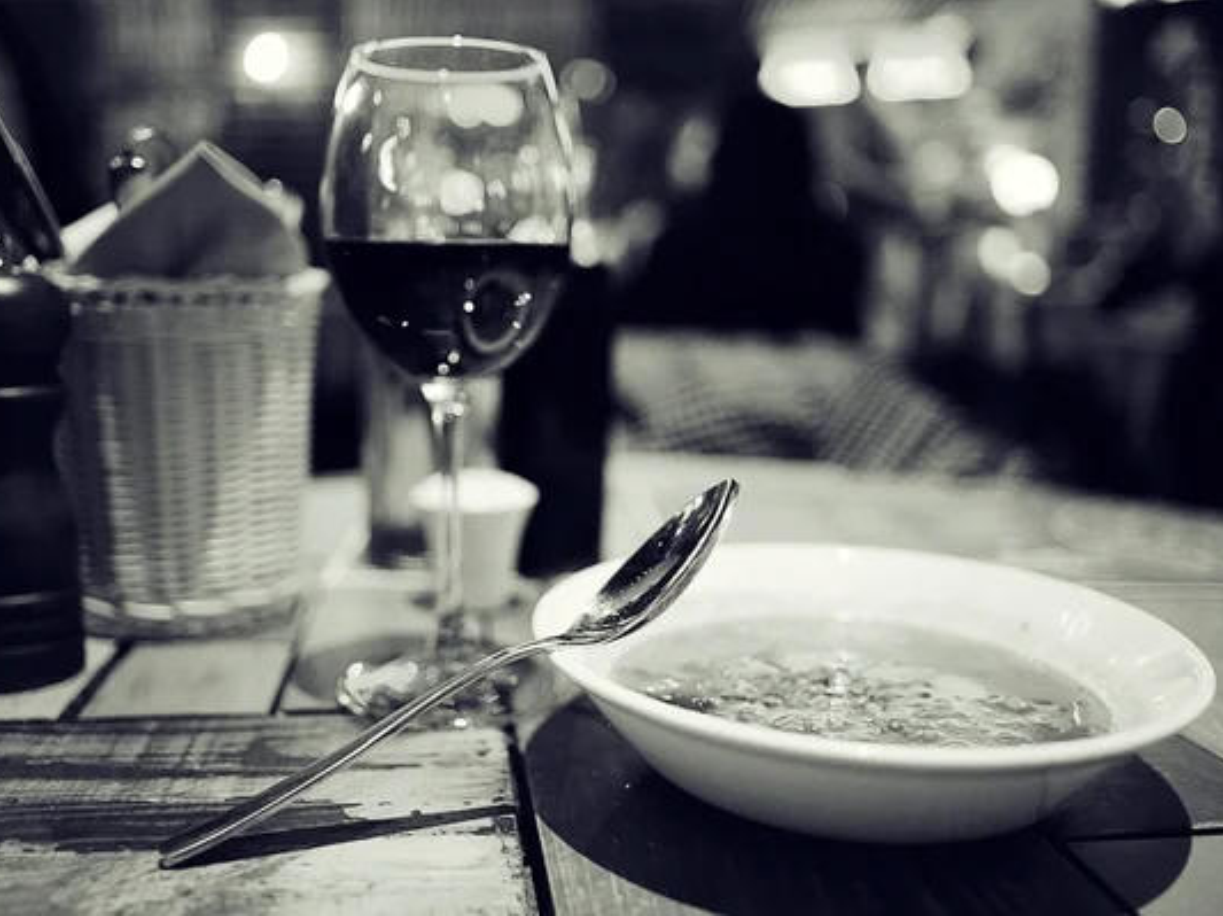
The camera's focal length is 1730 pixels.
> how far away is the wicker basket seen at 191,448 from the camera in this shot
roughly 633mm
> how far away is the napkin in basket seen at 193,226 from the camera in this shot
roughly 618mm
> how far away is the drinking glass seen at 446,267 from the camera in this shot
roughly 578mm
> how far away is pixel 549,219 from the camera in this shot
roughly 599mm
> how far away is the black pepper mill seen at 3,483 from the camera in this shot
roughly 568mm
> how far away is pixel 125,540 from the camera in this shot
roughly 635mm
